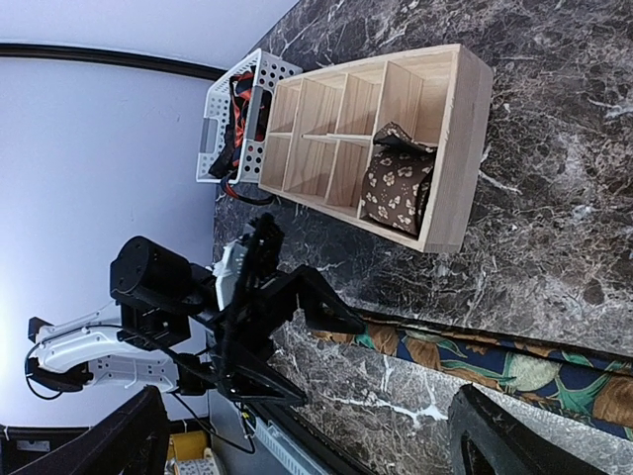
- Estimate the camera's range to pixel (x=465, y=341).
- 24.9 centimetres
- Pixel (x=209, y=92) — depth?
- 66.4 centimetres
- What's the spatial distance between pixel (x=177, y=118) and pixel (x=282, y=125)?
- 51.8 centimetres
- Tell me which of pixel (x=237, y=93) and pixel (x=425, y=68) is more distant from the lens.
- pixel (x=237, y=93)
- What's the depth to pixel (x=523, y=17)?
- 19.9 centimetres
